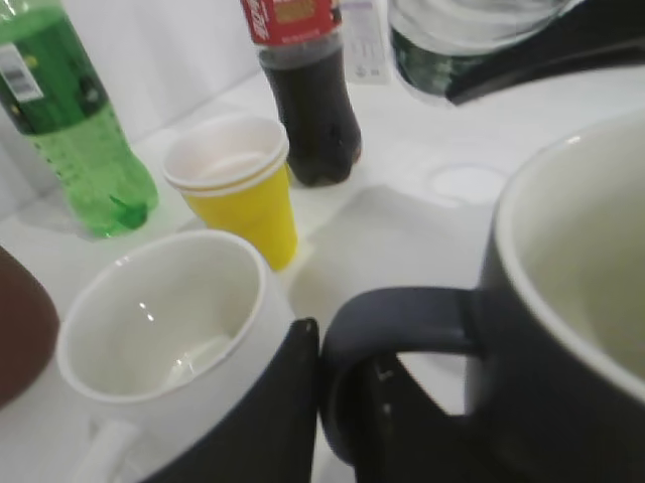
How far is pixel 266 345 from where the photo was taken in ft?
0.601

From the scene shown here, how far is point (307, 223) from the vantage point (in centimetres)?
34.1

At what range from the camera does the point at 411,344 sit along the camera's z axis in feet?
0.264

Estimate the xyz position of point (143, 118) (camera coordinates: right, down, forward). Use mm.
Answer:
(-177, -105, 492)

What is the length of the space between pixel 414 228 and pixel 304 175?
96mm

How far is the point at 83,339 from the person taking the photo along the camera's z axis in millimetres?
190

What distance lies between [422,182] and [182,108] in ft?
0.953

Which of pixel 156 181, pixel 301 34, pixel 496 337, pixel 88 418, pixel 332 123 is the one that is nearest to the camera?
pixel 496 337

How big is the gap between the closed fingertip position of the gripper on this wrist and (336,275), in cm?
17.8

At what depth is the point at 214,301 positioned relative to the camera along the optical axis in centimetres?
24.1

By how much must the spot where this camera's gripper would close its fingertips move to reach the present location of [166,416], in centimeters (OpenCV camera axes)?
(-5.4, 3.2, 4.5)

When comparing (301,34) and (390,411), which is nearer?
(390,411)

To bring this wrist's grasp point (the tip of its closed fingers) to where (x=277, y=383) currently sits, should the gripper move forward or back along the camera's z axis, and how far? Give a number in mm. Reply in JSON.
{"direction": "back", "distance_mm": 33}

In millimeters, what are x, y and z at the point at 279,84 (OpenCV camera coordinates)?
(-28, -92, 324)

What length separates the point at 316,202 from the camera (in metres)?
0.358

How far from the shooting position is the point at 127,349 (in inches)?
8.49

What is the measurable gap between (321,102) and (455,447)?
0.287m

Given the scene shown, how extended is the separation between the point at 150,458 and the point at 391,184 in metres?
0.241

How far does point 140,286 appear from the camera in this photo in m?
0.222

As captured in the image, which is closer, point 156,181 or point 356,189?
point 356,189

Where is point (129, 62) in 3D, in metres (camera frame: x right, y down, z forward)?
(-0.179, -0.150, 0.464)

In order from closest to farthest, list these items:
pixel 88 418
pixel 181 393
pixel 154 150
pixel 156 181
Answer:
pixel 181 393
pixel 88 418
pixel 156 181
pixel 154 150

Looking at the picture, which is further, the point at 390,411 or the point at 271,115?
the point at 271,115

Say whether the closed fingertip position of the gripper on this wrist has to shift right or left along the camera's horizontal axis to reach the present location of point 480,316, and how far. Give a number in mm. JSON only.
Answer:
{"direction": "right", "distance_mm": 23}

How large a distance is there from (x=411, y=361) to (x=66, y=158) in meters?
0.258

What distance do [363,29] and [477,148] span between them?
175 millimetres

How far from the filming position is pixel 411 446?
6.9 cm
